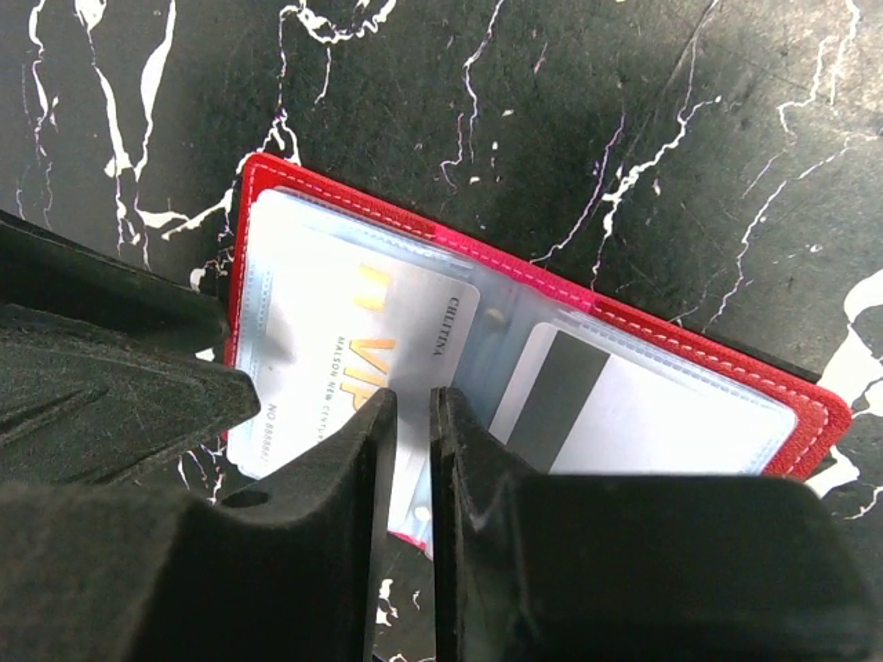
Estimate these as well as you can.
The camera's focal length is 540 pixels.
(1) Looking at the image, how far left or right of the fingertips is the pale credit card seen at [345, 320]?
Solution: About 1.8 cm to the left.
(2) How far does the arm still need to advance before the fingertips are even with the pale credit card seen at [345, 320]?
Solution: The pale credit card seen at [345, 320]: 1.7 cm.
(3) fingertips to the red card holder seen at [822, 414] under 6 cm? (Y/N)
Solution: N
